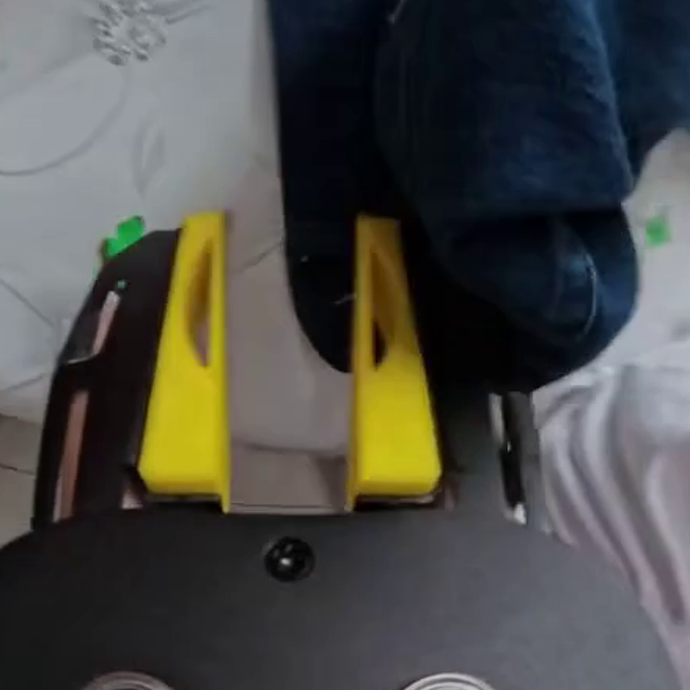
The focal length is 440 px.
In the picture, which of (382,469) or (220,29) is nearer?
(382,469)

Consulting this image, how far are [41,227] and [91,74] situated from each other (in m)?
0.074

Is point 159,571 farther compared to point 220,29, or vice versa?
point 220,29

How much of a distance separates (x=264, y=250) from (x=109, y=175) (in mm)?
78

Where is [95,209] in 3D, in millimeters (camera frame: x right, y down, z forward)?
(-109, -54, 167)

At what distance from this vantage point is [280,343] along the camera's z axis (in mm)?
205

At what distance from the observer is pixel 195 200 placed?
0.583 ft

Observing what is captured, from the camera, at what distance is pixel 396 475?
2.78 inches

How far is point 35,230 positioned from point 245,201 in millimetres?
98

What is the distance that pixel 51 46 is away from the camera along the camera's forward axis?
14.1cm

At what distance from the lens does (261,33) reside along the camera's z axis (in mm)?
169

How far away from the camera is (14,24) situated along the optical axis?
0.132 metres

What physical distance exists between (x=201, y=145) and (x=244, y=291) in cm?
6.8

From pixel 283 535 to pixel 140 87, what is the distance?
18.9 centimetres

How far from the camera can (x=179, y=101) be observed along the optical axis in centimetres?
16.6

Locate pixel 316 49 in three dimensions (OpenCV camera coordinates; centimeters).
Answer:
(-1.1, -13.3, 17.1)

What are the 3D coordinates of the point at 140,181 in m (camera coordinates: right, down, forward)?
(-0.089, -0.067, 0.169)

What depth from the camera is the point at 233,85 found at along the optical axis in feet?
0.561

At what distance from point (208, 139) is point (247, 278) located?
6.5 cm

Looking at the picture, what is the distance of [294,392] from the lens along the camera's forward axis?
0.214 meters

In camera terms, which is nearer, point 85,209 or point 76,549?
point 76,549
